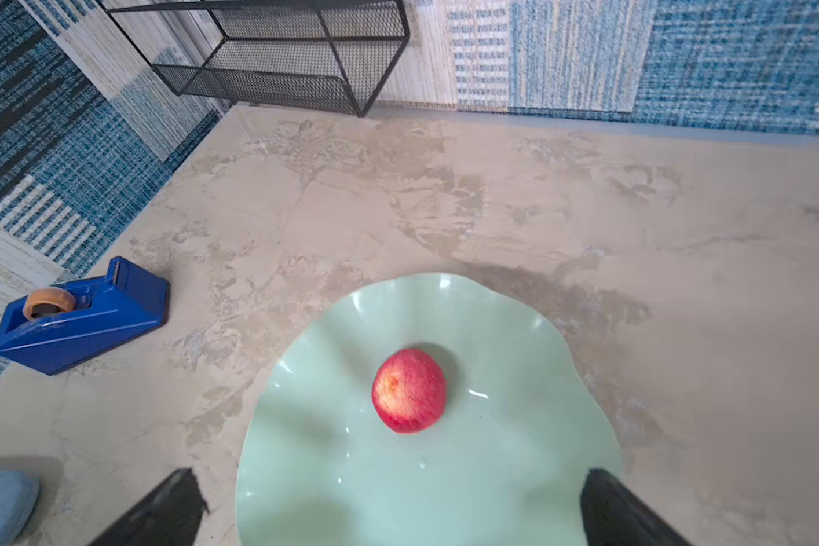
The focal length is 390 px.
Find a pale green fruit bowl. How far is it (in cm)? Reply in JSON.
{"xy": [425, 528], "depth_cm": 25.9}
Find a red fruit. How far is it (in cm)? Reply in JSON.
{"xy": [410, 385], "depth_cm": 26.7}
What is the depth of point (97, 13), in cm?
53.5
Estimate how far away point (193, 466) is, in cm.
33.7
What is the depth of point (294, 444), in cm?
27.6
